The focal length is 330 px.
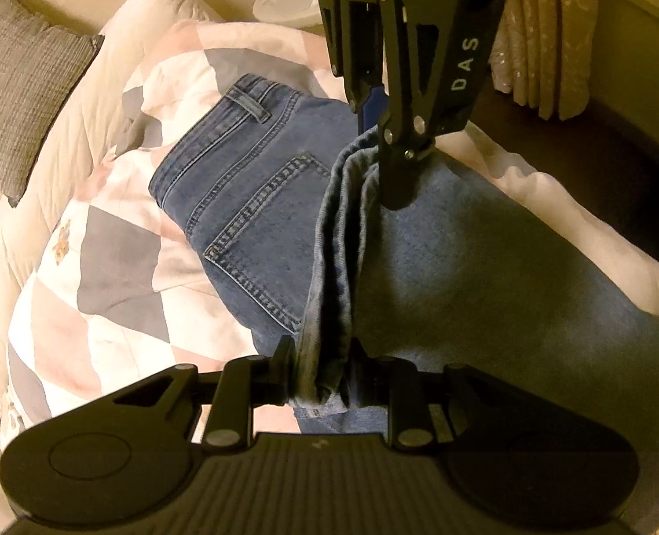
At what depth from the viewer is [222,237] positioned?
0.253 metres

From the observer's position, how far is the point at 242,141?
267 mm

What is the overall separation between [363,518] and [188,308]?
0.298 metres

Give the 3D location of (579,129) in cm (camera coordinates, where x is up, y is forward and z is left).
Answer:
(38.5, 66.0, -70.1)

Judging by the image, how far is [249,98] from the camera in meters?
0.269

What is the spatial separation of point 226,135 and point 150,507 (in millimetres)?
289

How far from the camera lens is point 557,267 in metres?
0.181

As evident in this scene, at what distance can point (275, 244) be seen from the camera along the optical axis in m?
0.249

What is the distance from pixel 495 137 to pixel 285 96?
748mm

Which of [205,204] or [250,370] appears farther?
[205,204]

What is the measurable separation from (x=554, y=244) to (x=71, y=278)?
19.10 inches

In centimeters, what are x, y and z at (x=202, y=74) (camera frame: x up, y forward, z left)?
(21.9, 30.7, 14.2)

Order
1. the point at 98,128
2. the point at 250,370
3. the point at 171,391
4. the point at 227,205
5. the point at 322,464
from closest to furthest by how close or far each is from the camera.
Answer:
the point at 322,464 → the point at 171,391 → the point at 250,370 → the point at 227,205 → the point at 98,128

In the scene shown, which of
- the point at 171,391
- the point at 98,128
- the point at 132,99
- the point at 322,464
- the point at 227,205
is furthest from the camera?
the point at 98,128

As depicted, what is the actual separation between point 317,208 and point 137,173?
0.262m

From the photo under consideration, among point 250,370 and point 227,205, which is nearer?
point 250,370

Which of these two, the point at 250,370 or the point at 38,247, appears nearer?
the point at 250,370

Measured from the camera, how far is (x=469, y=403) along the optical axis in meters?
0.071

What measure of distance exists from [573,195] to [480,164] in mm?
642

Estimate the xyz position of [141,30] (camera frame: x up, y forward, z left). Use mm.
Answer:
(483, 453, 375)

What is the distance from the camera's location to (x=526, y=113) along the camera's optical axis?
0.749 metres

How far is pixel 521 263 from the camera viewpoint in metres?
0.189

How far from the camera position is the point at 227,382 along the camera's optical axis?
86mm
